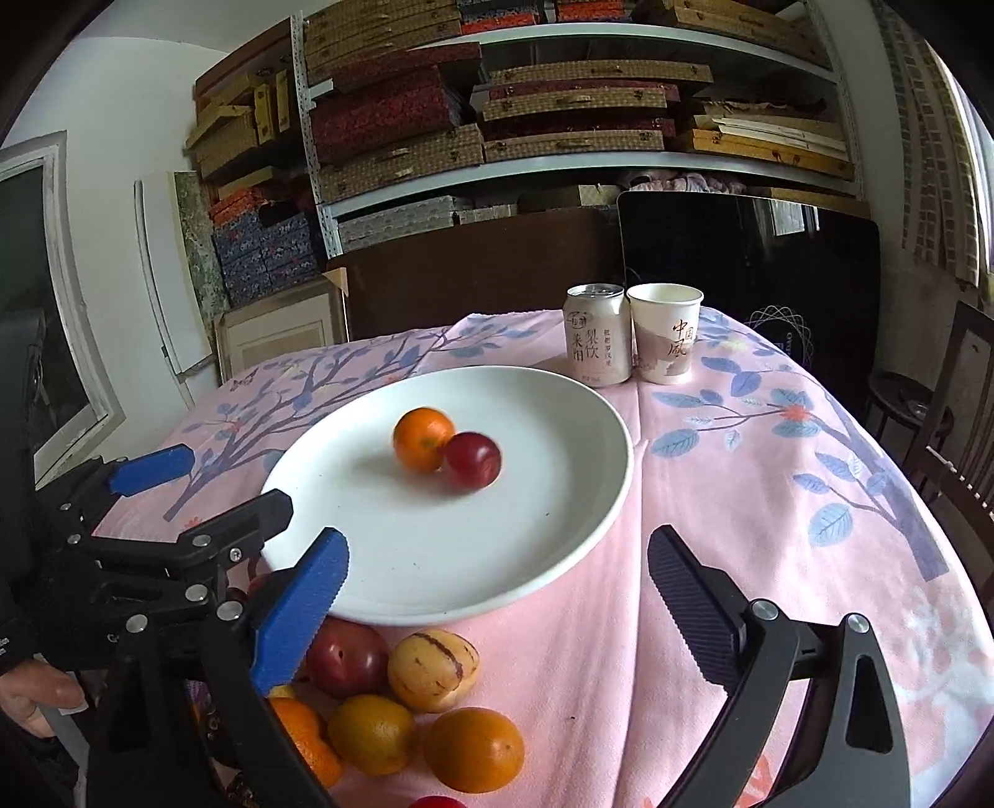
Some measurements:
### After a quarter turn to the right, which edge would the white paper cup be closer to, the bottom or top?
bottom

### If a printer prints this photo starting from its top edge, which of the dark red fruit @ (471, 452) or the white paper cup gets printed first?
the white paper cup

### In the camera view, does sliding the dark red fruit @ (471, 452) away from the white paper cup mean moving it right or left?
left

